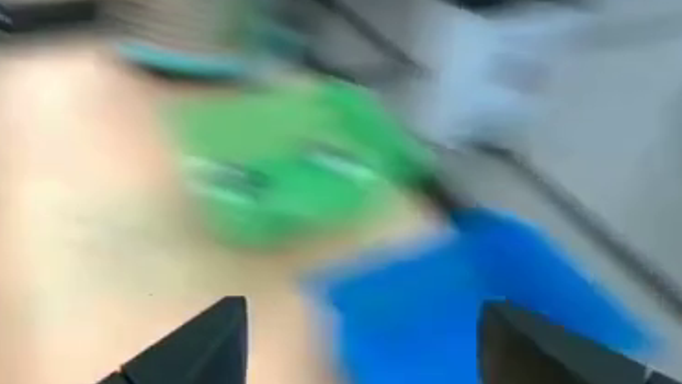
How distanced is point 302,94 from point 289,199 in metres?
0.116

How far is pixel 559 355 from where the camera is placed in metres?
0.081

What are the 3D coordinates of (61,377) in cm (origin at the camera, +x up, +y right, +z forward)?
(-10.4, -15.7, 31.8)

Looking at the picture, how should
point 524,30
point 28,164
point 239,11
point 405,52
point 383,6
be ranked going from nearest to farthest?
1. point 28,164
2. point 239,11
3. point 524,30
4. point 405,52
5. point 383,6

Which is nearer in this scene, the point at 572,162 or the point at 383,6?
the point at 572,162

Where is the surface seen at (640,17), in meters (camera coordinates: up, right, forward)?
(0.865, 1.483, 3.076)

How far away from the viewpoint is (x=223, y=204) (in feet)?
1.251

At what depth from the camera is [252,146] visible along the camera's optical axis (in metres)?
0.479

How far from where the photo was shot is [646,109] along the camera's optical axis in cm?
237.9

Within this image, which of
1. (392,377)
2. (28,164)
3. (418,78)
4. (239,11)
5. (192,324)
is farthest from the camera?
(418,78)

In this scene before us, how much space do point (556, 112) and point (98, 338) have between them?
2.173 metres

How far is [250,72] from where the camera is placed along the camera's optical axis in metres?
0.585

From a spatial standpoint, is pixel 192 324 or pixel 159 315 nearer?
pixel 192 324

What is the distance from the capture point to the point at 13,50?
561mm

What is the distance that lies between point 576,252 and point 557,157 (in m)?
0.456

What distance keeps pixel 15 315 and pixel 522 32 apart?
1.659 metres

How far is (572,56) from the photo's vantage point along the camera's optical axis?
2.649 m

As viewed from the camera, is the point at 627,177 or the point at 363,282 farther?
the point at 627,177

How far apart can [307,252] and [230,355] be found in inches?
13.12

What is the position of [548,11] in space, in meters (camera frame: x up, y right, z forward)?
(0.505, 0.580, 1.728)

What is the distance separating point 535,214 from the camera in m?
1.798

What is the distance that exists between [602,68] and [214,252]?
2.548m

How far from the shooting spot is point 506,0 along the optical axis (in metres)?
1.635
